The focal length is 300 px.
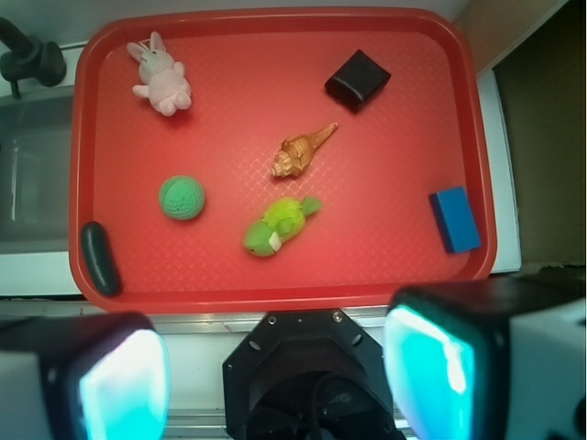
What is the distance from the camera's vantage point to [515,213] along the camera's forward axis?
310 millimetres

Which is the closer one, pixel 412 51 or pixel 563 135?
pixel 563 135

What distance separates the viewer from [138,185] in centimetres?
29.4

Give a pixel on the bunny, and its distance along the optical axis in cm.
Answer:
(161, 79), 27.3 cm

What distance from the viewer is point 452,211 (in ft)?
0.933

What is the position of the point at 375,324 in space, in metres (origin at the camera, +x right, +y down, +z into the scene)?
(0.091, 0.094, 0.282)

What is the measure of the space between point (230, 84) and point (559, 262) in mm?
367

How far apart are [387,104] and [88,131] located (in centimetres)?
30.3

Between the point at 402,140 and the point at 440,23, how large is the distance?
139mm

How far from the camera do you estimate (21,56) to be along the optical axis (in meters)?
0.272

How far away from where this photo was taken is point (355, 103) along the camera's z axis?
290mm

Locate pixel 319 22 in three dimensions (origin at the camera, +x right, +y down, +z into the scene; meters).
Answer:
(0.042, -0.210, 0.303)

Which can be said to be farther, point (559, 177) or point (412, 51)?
point (412, 51)

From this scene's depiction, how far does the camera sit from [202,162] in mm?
297

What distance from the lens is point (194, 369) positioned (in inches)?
11.14

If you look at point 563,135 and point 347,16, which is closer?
point 563,135

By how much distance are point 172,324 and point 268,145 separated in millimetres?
196

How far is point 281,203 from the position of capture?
0.263m
